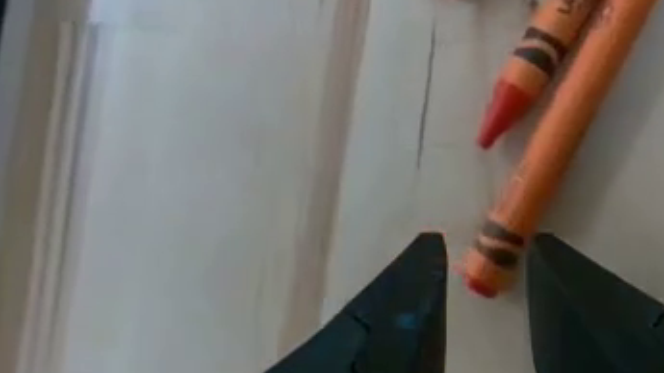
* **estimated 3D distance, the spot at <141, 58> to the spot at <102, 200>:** 34 millimetres
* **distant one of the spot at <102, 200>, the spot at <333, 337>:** the spot at <102, 200>
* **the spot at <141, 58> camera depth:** 153 millimetres
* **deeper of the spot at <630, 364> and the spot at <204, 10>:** the spot at <204, 10>
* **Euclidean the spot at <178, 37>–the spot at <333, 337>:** 101 millimetres
